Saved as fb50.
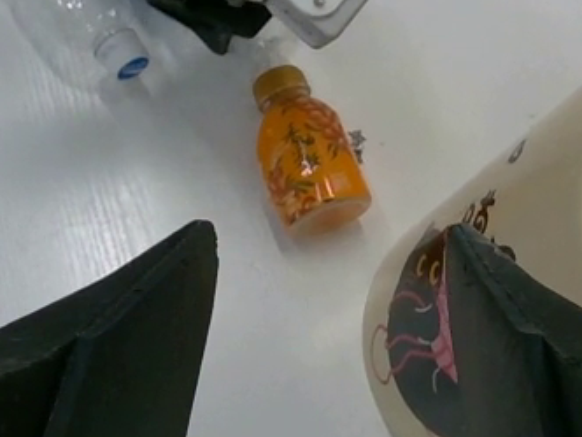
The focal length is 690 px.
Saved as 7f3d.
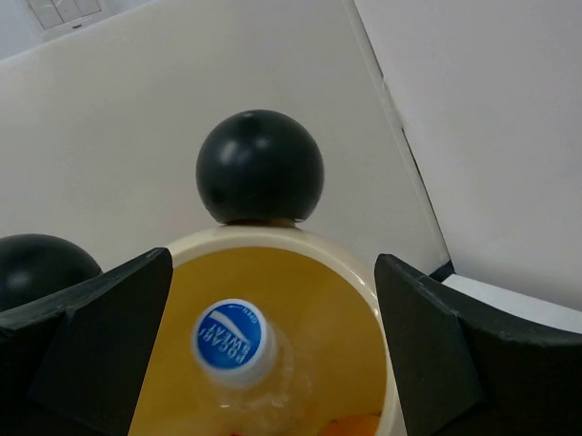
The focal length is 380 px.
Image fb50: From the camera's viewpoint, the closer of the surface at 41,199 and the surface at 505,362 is the surface at 505,362.
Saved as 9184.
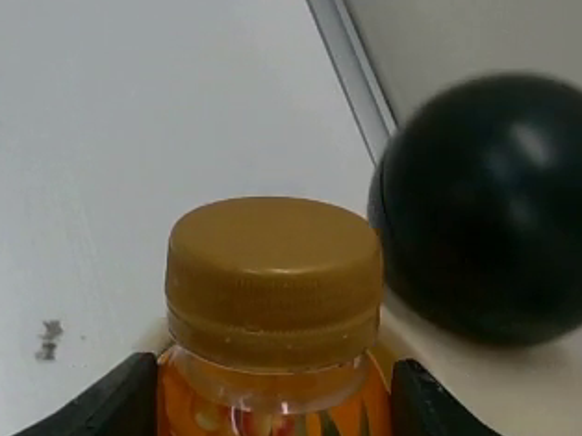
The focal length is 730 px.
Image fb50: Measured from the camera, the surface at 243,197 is 20 inches away.
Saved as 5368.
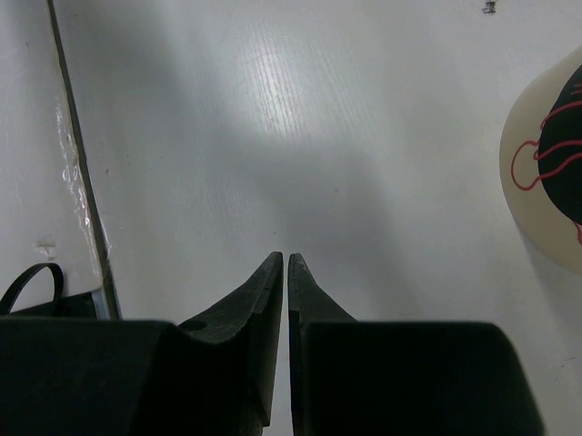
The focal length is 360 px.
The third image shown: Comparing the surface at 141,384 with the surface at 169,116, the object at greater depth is the surface at 169,116.
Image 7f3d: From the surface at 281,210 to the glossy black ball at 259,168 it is 1 inch.
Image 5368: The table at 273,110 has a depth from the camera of 12 inches.
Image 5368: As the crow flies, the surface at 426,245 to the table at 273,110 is 7 inches.
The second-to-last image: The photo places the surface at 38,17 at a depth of 24 inches.
